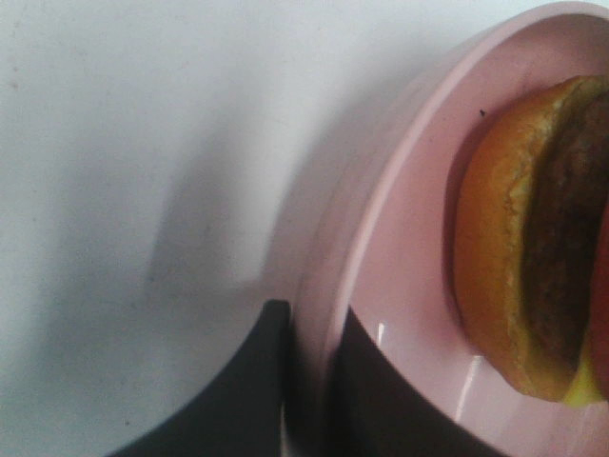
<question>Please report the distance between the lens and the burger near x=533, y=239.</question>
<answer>120 millimeters</answer>
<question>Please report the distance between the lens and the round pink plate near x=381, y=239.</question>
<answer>125 millimeters</answer>
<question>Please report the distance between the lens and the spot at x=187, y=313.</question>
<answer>123 millimeters</answer>
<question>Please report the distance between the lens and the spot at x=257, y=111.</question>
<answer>137 millimeters</answer>
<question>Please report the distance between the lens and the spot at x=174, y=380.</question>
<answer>120 millimeters</answer>
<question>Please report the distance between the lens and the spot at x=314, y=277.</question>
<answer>96 millimeters</answer>
